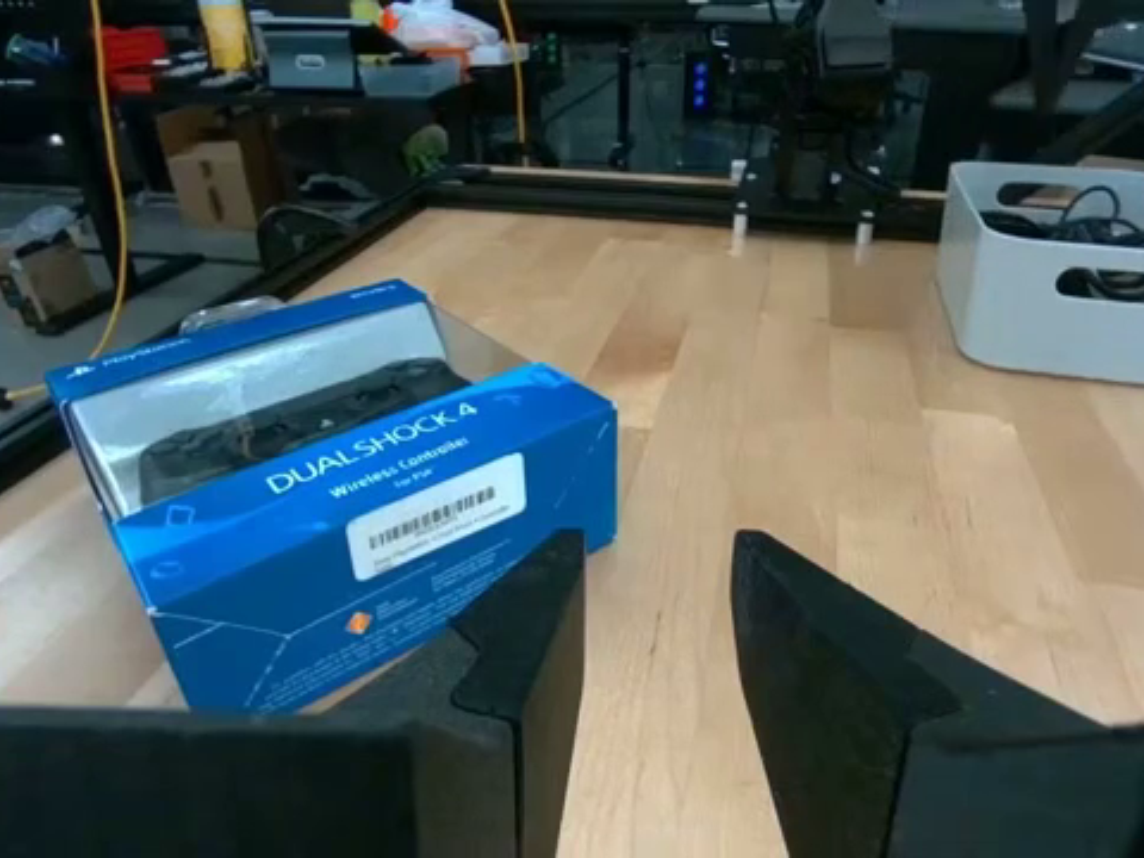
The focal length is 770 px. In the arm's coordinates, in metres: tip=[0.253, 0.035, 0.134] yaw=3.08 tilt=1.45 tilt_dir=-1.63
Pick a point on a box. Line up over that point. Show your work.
Box: at (337, 456)
Spot straight below the gripper: below the image
Error right in the image ≈ -0.097 m
Error up in the image ≈ 0.145 m
Image right, in the arm's axes = (cos(yaw), sin(yaw)) = (cos(3.08), sin(3.08)) = (-0.998, 0.062)
Image up, in the arm's axes = (-sin(yaw), cos(yaw)) = (-0.062, -0.998)
Move = error right · image right + error up · image up = -0.097 · (-0.998, 0.062) + 0.145 · (-0.062, -0.998) = (0.088, -0.151) m
Goal = tip + move = (0.253, 0.035) + (0.088, -0.151) = (0.341, -0.116) m
Length of the move = √(0.088² + (-0.151)²) = 0.175 m
Lined up before moving (within 0.02 m)? 0.175 ≥ 0.02, so no
